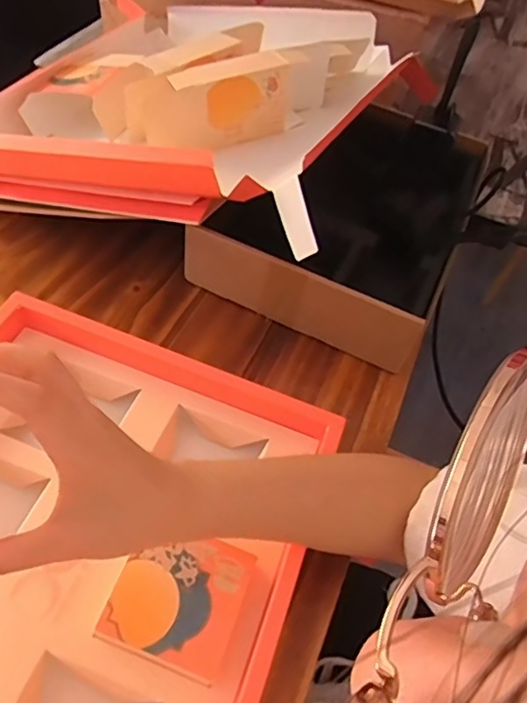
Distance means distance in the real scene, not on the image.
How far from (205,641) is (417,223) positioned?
0.464 meters

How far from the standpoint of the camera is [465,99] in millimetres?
987

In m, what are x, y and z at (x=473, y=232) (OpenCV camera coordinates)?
(0.302, -0.171, 0.802)

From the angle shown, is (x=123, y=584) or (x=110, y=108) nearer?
(x=123, y=584)

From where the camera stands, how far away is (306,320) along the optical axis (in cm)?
58.5

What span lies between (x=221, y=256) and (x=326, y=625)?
0.350 metres

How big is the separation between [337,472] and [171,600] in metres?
0.143

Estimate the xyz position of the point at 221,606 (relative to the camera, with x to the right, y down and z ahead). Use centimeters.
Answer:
(-2.8, 17.4, 38.1)

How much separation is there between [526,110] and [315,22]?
1.432 ft

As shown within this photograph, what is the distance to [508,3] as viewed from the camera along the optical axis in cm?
125.8

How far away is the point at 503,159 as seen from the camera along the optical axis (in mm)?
876

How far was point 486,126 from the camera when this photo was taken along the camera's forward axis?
91.8 cm

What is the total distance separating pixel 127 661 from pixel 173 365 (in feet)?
0.747

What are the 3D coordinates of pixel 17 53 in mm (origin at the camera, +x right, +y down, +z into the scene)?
(-733, -888, 1664)

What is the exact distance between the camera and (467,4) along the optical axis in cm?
75.2

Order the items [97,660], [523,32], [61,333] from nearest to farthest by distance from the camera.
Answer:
[97,660], [61,333], [523,32]

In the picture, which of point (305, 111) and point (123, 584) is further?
point (305, 111)

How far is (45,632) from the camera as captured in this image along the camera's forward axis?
377mm

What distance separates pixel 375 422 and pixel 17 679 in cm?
36.3

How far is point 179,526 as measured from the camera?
31.9 centimetres

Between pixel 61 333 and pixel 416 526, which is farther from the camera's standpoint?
pixel 61 333

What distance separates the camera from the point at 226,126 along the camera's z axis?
1.877 feet

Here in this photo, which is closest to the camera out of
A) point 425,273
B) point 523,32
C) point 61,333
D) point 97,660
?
point 97,660
